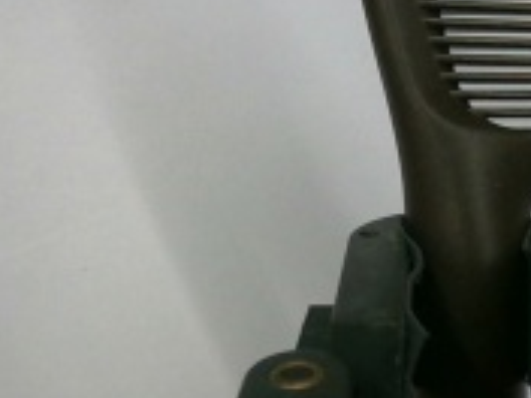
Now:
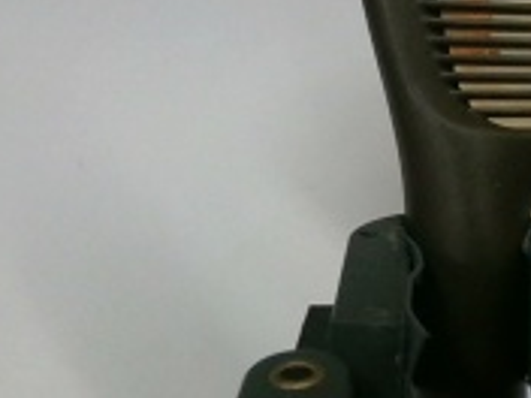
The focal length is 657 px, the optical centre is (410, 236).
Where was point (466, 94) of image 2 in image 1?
moved
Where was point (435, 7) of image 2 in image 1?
moved
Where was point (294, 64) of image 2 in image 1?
out of view
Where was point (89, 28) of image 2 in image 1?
out of view
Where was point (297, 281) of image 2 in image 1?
out of view
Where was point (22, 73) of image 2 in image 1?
out of view
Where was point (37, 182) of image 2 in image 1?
out of view
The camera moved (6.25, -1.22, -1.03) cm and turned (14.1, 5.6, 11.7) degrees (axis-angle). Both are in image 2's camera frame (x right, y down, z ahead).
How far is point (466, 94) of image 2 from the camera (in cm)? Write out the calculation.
In image 1: it moved, so can't triangulate
Depth ≈ 9.2 cm
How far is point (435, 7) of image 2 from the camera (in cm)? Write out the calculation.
In image 1: it moved, so can't triangulate
Depth ≈ 9.2 cm
